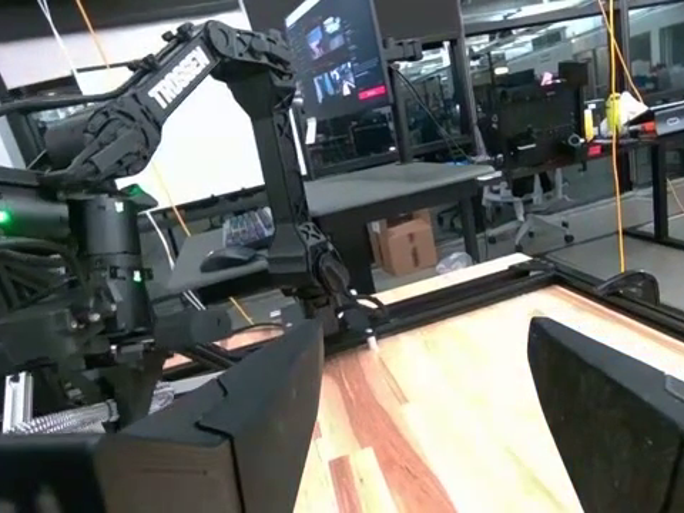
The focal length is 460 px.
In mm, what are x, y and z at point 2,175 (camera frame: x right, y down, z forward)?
(-230, -55, 334)

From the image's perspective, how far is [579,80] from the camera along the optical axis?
7.284ft

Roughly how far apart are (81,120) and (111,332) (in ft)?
0.578

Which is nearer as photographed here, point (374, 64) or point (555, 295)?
point (555, 295)

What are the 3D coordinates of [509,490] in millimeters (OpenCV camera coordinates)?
(134, 188, 354)

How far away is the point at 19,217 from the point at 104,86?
112.28 inches

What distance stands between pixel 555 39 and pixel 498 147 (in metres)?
1.783

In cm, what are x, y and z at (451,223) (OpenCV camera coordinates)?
(92.2, -28.2, 379.2)

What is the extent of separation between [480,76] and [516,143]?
1.636 m

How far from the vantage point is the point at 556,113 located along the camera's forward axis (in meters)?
2.291

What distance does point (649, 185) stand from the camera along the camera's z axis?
13.521 feet

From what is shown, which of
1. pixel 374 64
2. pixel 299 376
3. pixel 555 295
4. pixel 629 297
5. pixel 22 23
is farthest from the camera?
pixel 22 23

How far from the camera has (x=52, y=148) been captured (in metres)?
0.391

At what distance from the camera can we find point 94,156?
1.199ft

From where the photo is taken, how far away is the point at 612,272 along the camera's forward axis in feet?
8.942

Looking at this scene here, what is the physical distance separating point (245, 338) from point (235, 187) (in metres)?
2.645

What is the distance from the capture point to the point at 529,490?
0.349 meters

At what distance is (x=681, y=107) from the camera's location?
8.125 feet

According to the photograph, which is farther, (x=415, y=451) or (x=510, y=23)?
(x=510, y=23)

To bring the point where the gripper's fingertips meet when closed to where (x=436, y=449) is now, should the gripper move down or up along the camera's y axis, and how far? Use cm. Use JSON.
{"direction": "down", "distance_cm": 16.1}

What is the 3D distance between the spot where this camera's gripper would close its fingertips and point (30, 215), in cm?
33.1

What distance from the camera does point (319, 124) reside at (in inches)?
60.89

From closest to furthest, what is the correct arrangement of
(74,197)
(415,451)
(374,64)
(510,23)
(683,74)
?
(74,197)
(415,451)
(374,64)
(510,23)
(683,74)

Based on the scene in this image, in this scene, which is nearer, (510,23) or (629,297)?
(629,297)

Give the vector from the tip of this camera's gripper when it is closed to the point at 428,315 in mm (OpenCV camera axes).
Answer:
(108, 69, 567)

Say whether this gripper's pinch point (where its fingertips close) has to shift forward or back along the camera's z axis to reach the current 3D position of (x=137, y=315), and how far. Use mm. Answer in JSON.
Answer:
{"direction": "forward", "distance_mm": 264}

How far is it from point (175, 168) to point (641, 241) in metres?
3.246
